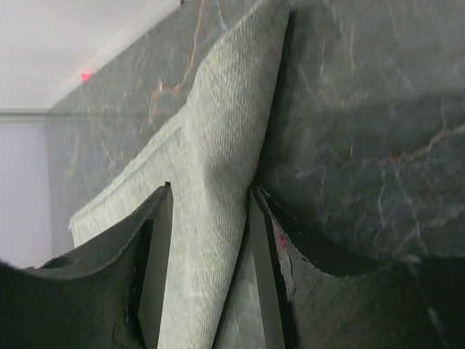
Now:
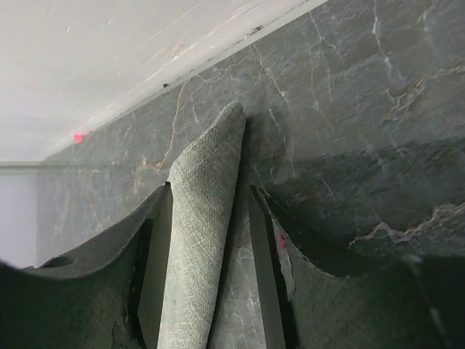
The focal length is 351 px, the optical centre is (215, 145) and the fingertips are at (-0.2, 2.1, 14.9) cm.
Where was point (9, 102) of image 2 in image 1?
[10, 27]
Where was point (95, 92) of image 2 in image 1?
[104, 13]
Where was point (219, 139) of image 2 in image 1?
[259, 29]
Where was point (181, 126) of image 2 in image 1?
[204, 37]
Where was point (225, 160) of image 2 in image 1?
[263, 58]
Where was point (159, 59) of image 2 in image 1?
out of view
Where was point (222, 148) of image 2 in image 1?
[261, 42]
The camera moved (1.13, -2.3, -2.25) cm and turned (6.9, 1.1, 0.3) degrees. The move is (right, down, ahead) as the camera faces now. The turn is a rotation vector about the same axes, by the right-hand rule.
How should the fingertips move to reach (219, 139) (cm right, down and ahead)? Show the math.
Match in image 1: (259, 29)
Lens distortion: small
Corrected for the turn = (259, 29) rotated by (-6.9, -1.1, -0.3) degrees = (250, 74)
Parallax in y = 74 - 139 = -65 px
Pixels from centre = 74 - 145 = -71 px
Depth = (focal length * move down - pixels from centre * move ahead) / parallax = (351 * (-2.3) - (-71) * (-2.25)) / (-65) = (-807.3 - 159.75) / (-65) = -967.05 / (-65) = 14.9 cm
Right of the camera = (x - centre x) * depth / focal length = (219 - 215) * 14.9 / 351 = 0.2 cm
Down from the camera = (y - centre y) * depth / focal length = (139 - 145) * 14.9 / 351 = -0.3 cm
From the fingertips = (right, down, depth) - fingertips = (0.2, -0.3, 14.9) - (-0.2, 2.1, 14.9) = (0.4, -2.4, 0.0) cm
Between the fingers? no
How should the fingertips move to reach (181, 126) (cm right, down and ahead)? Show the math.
Match in image 1: (204, 37)
Lens distortion: small
Corrected for the turn = (204, 37) rotated by (-6.9, -1.1, -0.3) degrees = (197, 82)
Parallax in y = 82 - 126 = -44 px
Pixels from centre = 82 - 145 = -63 px
Depth = (focal length * move down - pixels from centre * move ahead) / parallax = (351 * (-2.3) - (-63) * (-2.25)) / (-44) = (-807.3 - 141.75) / (-44) = -949.05 / (-44) = 21.6 cm
Right of the camera = (x - centre x) * depth / focal length = (181 - 215) * 21.6 / 351 = -2.1 cm
Down from the camera = (y - centre y) * depth / focal length = (126 - 145) * 21.6 / 351 = -1.2 cm
From the fingertips = (right, down, depth) - fingertips = (-2.1, -1.2, 21.6) - (-0.2, 2.1, 14.9) = (-1.9, -3.3, 6.7) cm
Between the fingers? no
